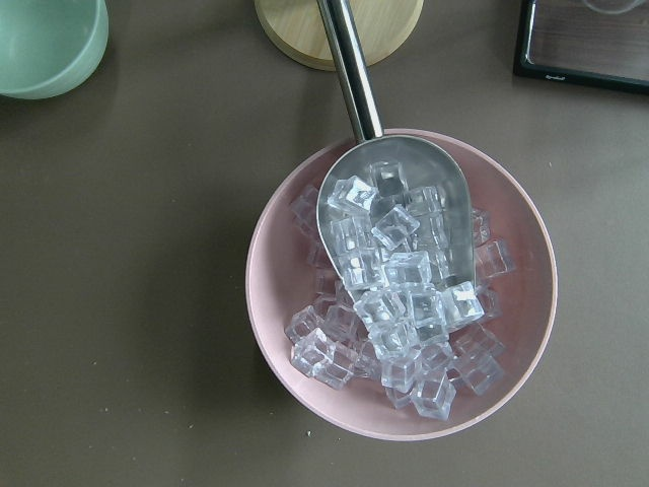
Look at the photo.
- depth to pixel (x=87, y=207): 0.407 meters
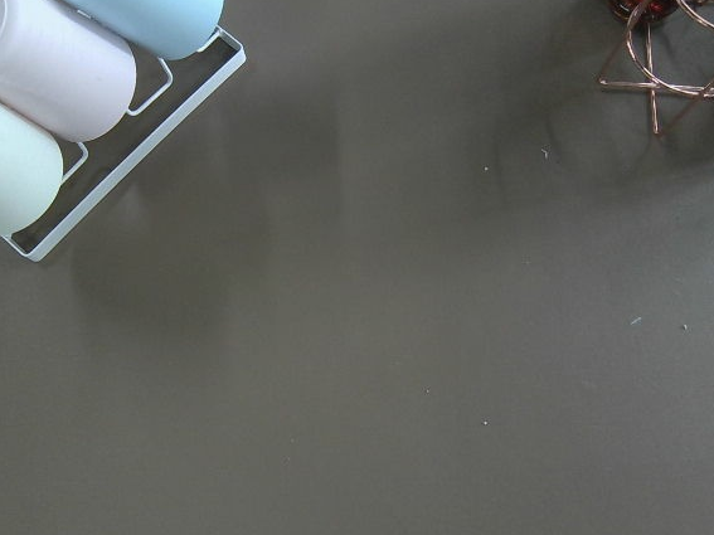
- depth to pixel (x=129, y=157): 0.431 meters
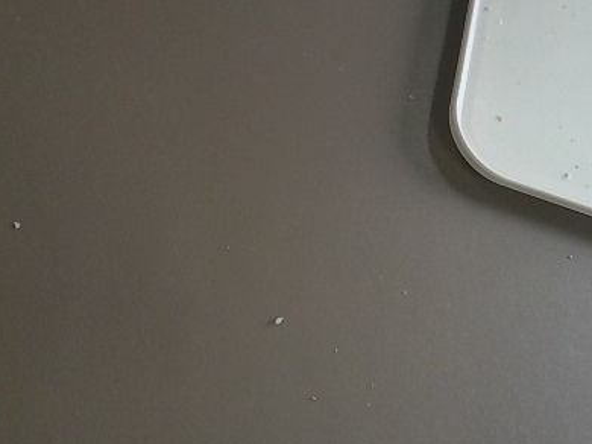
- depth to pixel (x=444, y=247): 0.334 meters
